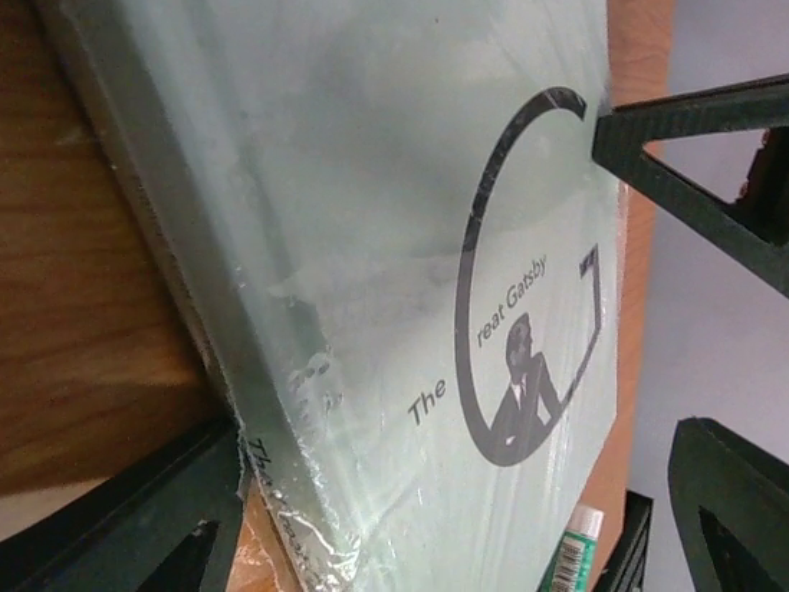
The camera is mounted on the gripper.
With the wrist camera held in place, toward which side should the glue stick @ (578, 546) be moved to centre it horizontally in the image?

left

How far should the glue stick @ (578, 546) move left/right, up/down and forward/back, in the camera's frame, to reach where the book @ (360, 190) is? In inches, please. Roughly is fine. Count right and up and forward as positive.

-3, +6, -6

